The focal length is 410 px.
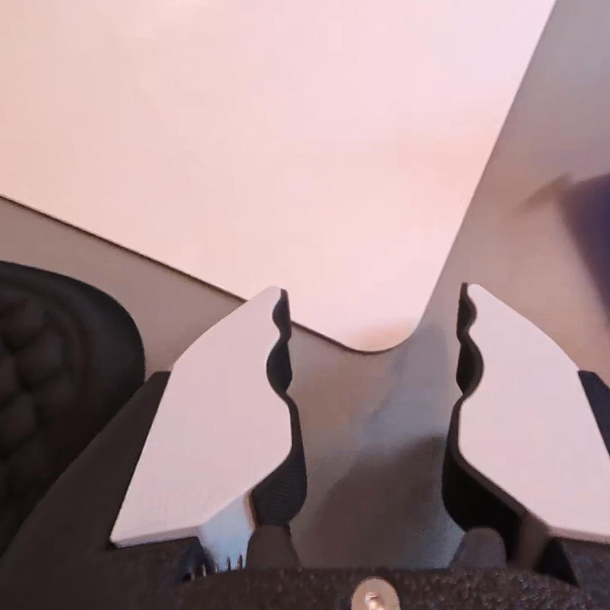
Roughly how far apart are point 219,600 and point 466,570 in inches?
1.21

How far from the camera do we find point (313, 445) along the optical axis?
0.499 ft

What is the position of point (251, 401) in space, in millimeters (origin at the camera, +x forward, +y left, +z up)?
(86, 10, -20)

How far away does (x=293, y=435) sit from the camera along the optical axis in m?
0.08

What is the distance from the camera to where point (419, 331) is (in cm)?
15.5

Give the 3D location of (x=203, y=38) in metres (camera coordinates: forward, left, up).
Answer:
(0.212, 0.046, 0.126)

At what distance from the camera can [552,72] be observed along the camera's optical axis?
0.573 ft

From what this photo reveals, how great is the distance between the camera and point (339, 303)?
164mm

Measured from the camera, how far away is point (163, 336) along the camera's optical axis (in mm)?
175

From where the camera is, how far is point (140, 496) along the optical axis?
0.231 ft

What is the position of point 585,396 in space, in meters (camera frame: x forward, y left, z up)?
(0.075, -0.057, -0.019)

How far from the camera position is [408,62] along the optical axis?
0.620 ft

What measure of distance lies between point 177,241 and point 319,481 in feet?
0.37

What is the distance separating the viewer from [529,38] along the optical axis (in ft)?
0.59
